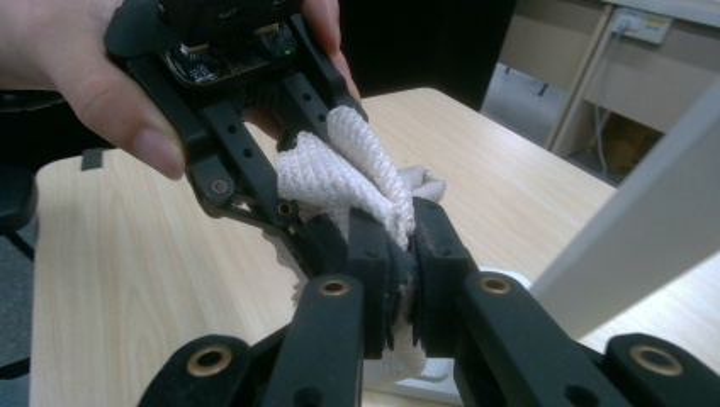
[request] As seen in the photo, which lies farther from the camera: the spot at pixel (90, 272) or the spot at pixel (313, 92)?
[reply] I'd go with the spot at pixel (90, 272).
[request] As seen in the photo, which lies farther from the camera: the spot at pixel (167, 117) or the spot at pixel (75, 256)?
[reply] I'd go with the spot at pixel (75, 256).
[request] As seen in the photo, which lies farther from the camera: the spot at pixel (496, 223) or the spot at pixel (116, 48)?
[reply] I'd go with the spot at pixel (496, 223).
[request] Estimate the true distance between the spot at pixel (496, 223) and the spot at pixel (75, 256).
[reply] Looks like 15.9 in.
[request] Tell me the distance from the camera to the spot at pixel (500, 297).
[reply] That's 2.6 in.
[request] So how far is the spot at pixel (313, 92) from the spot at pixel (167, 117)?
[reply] Around 2.1 in, point to point.
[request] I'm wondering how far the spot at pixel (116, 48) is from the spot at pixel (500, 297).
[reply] About 5.3 in, straight-line.
